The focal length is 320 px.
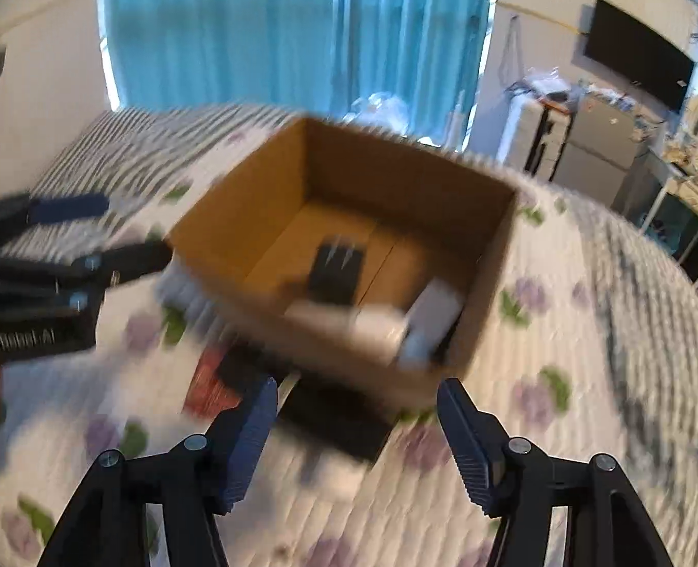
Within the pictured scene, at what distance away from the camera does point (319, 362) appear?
20.7 cm

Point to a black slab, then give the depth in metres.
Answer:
[338,421], 0.200 metres

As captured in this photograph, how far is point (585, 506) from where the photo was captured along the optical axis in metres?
0.05

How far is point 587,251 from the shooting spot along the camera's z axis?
12.77 inches

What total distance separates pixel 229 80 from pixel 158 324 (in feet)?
4.18

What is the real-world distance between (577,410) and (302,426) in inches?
8.86

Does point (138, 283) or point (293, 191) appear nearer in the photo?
point (138, 283)

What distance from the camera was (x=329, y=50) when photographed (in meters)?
1.62

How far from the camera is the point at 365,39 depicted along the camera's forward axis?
1621 mm

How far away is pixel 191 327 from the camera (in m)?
0.27

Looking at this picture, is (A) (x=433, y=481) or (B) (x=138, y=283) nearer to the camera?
(A) (x=433, y=481)

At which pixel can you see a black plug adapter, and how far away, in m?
(336, 270), 0.234 m

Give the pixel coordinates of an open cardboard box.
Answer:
(236, 216)

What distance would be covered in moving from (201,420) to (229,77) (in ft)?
4.49

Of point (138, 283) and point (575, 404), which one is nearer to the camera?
point (575, 404)

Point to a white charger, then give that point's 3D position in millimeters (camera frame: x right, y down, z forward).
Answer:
(436,308), at (74, 21, 263)

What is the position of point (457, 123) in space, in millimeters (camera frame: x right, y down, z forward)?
(693, -1053, 1788)

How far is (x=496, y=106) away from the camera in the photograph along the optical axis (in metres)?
1.56

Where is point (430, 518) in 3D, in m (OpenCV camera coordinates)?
(0.057, 0.167, 0.175)

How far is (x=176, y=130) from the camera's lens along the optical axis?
0.45 m

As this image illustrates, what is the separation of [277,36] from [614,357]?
5.602ft
